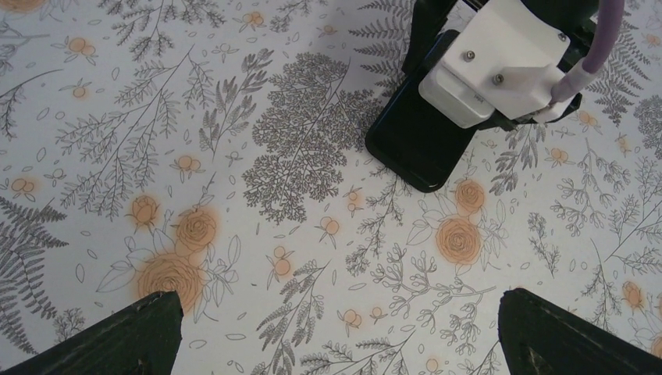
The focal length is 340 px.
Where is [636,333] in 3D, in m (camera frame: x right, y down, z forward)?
(0.253, 0.122, 0.278)

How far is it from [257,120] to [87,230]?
0.143 metres

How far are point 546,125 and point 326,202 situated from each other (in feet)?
0.750

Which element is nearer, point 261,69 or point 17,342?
point 17,342

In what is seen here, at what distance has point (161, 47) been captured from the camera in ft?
0.909

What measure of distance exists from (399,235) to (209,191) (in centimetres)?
15.0

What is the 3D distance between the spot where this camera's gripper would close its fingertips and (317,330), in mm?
159

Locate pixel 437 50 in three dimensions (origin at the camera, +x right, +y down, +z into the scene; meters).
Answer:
(0.095, -0.123, 0.304)

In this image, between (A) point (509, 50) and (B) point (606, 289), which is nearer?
(A) point (509, 50)

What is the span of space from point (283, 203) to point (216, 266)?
6.5 cm

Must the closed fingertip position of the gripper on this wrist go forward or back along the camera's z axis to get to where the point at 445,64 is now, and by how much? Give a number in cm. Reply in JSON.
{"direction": "forward", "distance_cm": 8.9}

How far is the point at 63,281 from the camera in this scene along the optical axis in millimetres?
221

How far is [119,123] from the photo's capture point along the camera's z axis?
0.254 m

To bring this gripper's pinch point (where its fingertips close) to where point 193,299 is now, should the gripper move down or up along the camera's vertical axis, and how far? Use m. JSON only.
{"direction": "down", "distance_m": 0.043}

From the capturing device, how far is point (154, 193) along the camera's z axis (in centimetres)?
24.5

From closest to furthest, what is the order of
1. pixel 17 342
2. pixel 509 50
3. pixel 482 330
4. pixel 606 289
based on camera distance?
pixel 509 50
pixel 17 342
pixel 482 330
pixel 606 289

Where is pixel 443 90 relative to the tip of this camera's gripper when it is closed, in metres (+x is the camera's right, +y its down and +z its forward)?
(0.061, -0.089, 0.096)

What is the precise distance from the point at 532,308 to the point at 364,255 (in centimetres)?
18.4

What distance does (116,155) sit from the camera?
248mm

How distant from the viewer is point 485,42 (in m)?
0.184

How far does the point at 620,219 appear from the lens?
0.306 meters

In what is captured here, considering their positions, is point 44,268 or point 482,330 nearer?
point 44,268

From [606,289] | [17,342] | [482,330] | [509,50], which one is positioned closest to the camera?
[509,50]

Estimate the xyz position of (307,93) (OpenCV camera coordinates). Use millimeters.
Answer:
(-21, -79, 288)

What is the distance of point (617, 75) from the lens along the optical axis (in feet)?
1.162

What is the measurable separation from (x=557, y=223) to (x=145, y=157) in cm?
34.4

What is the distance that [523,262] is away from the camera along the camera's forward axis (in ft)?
0.914
